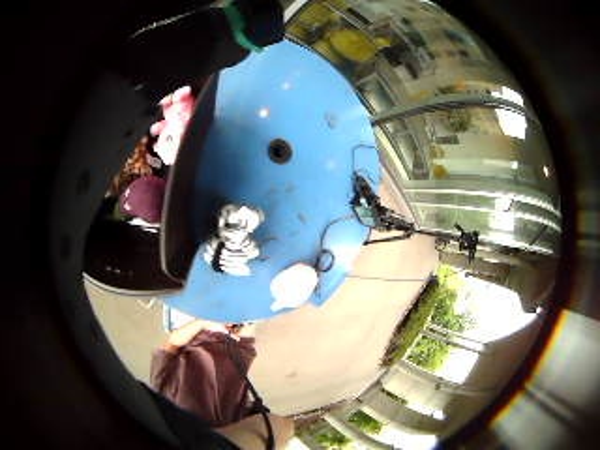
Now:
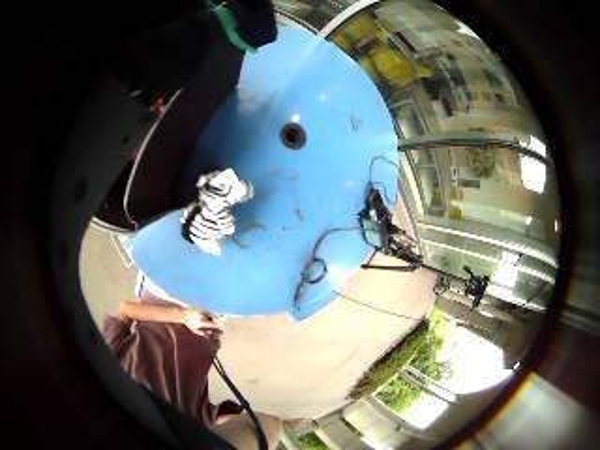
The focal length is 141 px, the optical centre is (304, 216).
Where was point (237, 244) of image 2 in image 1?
[257, 260]
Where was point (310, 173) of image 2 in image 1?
[302, 181]
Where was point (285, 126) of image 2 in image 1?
[270, 144]
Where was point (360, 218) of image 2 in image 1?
[353, 206]
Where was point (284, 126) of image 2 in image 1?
[268, 144]
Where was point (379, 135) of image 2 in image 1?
[355, 125]
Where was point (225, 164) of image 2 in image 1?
[229, 196]
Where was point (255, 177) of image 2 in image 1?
[257, 199]
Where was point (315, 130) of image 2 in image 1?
[297, 139]
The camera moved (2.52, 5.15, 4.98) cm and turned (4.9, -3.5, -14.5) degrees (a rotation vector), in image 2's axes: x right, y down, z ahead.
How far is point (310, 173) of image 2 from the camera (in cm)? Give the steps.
In image 1: (302, 181)
Lens distortion: small
Corrected for the turn = (302, 181) rotated by (-4.9, 3.5, 14.5) degrees = (318, 195)
Parallax in y = 195 − 173 = 22 px
Pixels from centre = 195 − 216 = -21 px
Depth = (focal length × move down − pixels from centre × move ahead) ÷ parallax = (141 × 5.15 − (-21) × 4.98) ÷ 22 = (726.15 − (-104.58)) ÷ 22 = 830.73 ÷ 22 = 37.8 cm
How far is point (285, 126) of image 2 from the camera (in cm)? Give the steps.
In image 1: (270, 144)
Lens distortion: too large to triangulate
Estimated depth ≈ 31.7 cm
